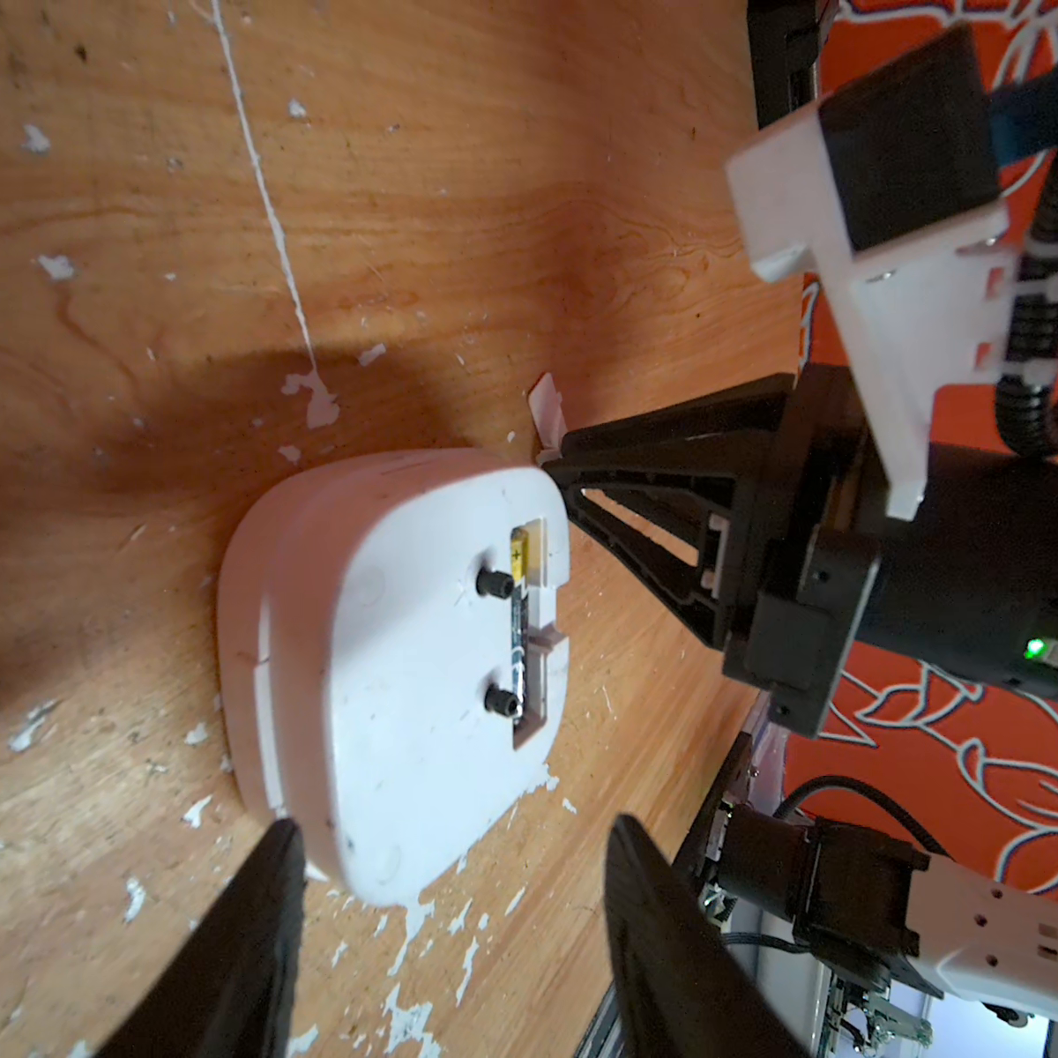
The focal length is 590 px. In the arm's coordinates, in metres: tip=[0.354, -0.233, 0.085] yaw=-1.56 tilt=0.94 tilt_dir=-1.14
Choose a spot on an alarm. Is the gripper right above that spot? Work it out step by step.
Alarm: at (395, 660)
Spot straight below the gripper: (343, 785)
Error right in the picture ≈ 0.012 m
Error up in the picture ≈ 0.019 m
Picture right, in the arm's axes = (cos(yaw), sin(yaw)) = (cos(-1.56), sin(-1.56)) = (0.011, -1.000)
Picture up, in the arm's axes = (-sin(yaw), cos(yaw)) = (1.000, 0.011)
Move = error right * picture right + error up * picture up = 0.012 * (0.011, -1.000) + 0.019 * (1.000, 0.011) = (0.019, -0.012) m
Goal = tip + move = (0.354, -0.233) + (0.019, -0.012) = (0.373, -0.245) m
Length of the move = sqrt(0.019^2 + (-0.012)^2) = 0.022 m
Lined up (within 0.02 m)? 0.022 >= 0.02, so no
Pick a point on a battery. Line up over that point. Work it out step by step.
Battery: at (519, 632)
Spot straight below the gripper: (343, 785)
Error right in the picture ≈ 0.058 m
Error up in the picture ≈ 0.012 m
Picture right, in the arm's axes = (cos(yaw), sin(yaw)) = (cos(-1.56), sin(-1.56)) = (0.011, -1.000)
Picture up, in the arm's axes = (-sin(yaw), cos(yaw)) = (1.000, 0.011)
Move = error right * picture right + error up * picture up = 0.058 * (0.011, -1.000) + 0.012 * (1.000, 0.011) = (0.013, -0.058) m
Goal = tip + move = (0.354, -0.233) + (0.013, -0.058) = (0.367, -0.291) m
Length of the move = sqrt(0.013^2 + (-0.058)^2) = 0.059 m
Lined up to begin with (within 0.02 m)? 0.059 >= 0.02, so no
